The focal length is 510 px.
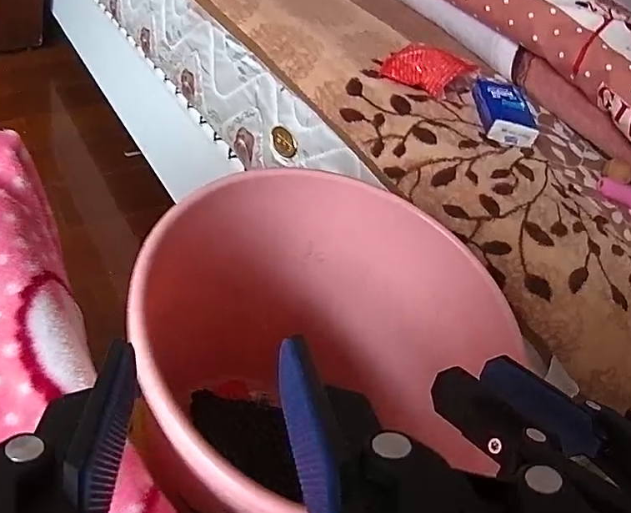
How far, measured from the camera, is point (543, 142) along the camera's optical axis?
0.51 m

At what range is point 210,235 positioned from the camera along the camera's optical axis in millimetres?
298

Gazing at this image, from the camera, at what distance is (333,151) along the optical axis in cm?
52.9

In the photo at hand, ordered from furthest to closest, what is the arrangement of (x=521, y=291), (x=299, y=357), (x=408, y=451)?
(x=521, y=291) → (x=299, y=357) → (x=408, y=451)

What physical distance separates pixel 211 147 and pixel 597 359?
56.7 centimetres

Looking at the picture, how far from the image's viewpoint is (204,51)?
65.1cm

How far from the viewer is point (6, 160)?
27.5cm

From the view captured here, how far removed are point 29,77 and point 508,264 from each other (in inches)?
47.33

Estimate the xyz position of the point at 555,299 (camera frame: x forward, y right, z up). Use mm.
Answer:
(380, 194, -36)

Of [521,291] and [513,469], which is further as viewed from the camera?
[521,291]

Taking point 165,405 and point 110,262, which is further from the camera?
point 110,262

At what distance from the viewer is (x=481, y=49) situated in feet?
1.99

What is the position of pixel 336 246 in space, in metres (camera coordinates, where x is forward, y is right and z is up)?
(0.365, 0.015, 0.007)

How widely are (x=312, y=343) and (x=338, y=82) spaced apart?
0.846ft

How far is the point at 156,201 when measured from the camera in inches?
38.90

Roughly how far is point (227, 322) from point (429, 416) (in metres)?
0.16

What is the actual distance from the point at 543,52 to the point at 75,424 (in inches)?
23.46

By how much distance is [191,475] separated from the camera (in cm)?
23.1

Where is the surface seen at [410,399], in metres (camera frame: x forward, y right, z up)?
(0.372, 0.074, -0.107)

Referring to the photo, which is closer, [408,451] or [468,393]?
[408,451]

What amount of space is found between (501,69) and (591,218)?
0.25 metres

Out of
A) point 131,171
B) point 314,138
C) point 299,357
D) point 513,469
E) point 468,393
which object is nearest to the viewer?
point 299,357

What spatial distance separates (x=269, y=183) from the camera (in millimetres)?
313
